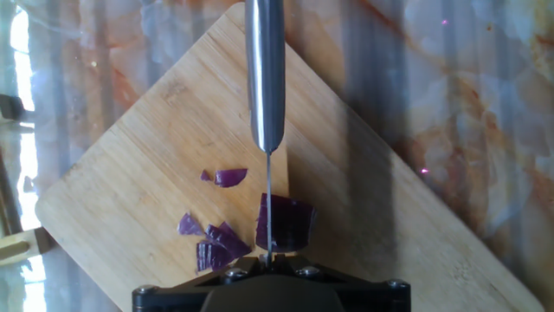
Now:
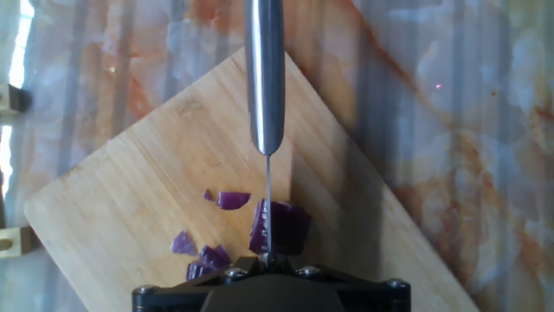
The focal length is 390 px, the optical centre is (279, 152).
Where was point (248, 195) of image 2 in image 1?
[245, 170]
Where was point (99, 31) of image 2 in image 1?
[74, 27]
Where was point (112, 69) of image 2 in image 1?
[93, 64]
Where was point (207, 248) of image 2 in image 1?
[211, 227]
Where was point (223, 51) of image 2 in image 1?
[199, 27]
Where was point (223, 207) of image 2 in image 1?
[222, 185]
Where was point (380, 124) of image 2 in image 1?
[371, 79]
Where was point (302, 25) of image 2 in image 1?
out of view
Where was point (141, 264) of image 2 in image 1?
[152, 250]
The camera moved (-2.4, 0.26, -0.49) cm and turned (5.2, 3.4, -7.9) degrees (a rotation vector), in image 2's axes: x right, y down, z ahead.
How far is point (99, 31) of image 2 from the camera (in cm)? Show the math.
In image 1: (74, 27)
Lens distortion: small
Without the rotation = (74, 27) rotated by (-5.2, -3.4, 7.9) degrees = (67, 33)
Parallax in x = 67 - 99 = -32 px
Pixels from centre = 67 - 279 = -212 px
Depth = (focal length * move right - pixels from centre * move ahead) / parallax = (390 * (-2.4) - (-212) * (-0.49)) / (-32) = (-936 - 103.88) / (-32) = -1039.88 / (-32) = 32.5 cm
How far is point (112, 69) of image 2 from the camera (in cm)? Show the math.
In image 1: (93, 64)
Lens distortion: small
Without the rotation = (93, 64) rotated by (-5.2, -3.4, 7.9) degrees = (80, 72)
Parallax in x = 80 - 112 = -32 px
Pixels from centre = 80 - 279 = -199 px
Depth = (focal length * move right - pixels from centre * move ahead) / parallax = (390 * (-2.4) - (-199) * (-0.49)) / (-32) = (-936 - 97.51) / (-32) = -1033.51 / (-32) = 32.3 cm
